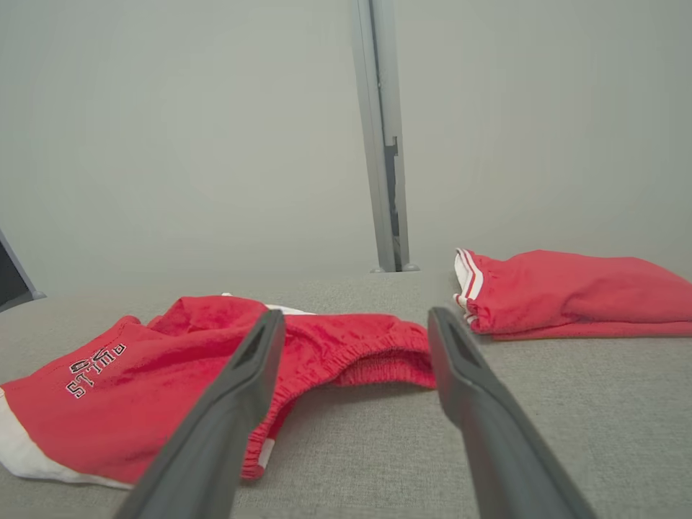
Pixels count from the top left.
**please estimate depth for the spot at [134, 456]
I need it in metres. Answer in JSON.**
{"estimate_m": 0.21}

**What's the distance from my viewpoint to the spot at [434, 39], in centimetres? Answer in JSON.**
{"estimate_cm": 59}

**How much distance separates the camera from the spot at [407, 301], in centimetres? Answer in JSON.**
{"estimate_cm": 37}

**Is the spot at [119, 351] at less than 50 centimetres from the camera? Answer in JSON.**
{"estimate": true}

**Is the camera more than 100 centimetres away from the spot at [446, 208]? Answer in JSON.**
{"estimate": false}

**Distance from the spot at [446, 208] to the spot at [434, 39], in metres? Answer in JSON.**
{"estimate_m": 0.28}

